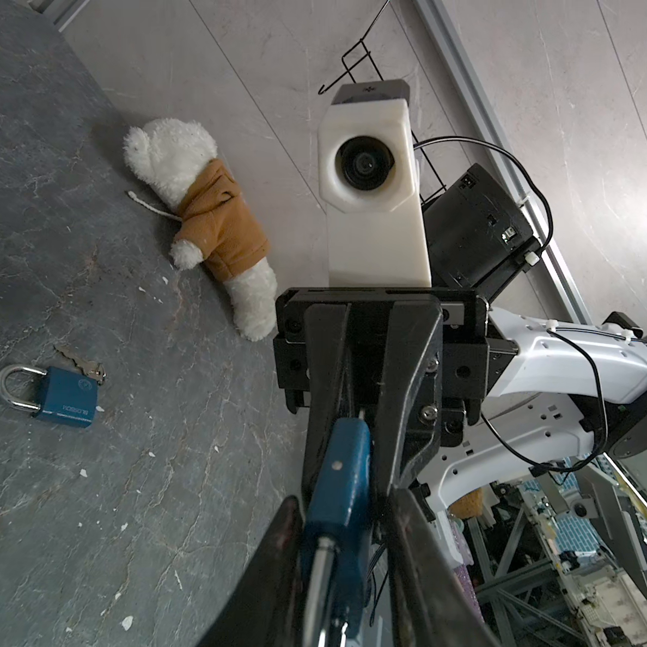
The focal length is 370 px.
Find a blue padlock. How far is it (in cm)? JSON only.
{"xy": [67, 393], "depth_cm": 26.9}
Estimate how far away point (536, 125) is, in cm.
59.5
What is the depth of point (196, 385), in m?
0.412
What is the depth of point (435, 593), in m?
0.062
